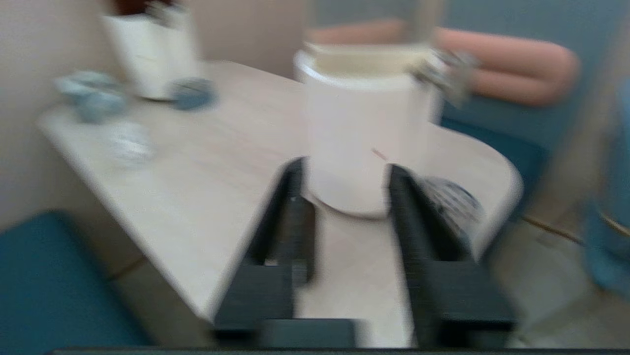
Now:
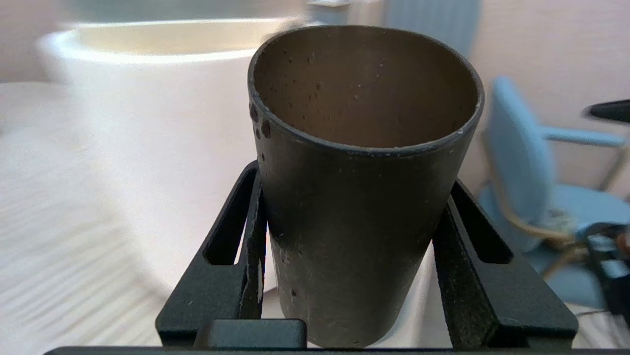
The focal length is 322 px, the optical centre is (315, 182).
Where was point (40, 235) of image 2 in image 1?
[256, 168]
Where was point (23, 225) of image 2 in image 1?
[246, 161]
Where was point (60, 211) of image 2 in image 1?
[263, 156]
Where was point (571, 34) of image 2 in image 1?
out of view
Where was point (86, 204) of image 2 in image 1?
[278, 154]
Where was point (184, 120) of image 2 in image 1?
[367, 119]
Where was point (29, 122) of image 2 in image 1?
[237, 94]
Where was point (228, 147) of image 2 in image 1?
[386, 135]
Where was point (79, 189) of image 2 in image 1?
[273, 144]
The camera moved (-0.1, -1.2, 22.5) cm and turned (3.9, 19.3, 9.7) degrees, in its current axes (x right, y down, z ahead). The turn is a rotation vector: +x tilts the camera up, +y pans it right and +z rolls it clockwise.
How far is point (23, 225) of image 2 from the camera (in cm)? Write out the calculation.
In image 1: (246, 161)
Lens distortion: small
Corrected for the turn = (246, 161) rotated by (-3.9, -19.3, -9.7) degrees = (118, 205)
Shift in x = 118 - 23 = 95 px
Pixels from centre = 118 - 315 = -197 px
Depth = (focal length * move right - pixels from centre * move ahead) / shift = (322 * (-0.1) - (-197) * 22.5) / 95 = (-32.2 - (-4432.5)) / 95 = 4400.3 / 95 = 46.3 cm
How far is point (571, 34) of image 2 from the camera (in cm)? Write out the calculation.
In image 1: out of view, so can't triangulate
Depth ≈ 94.8 cm
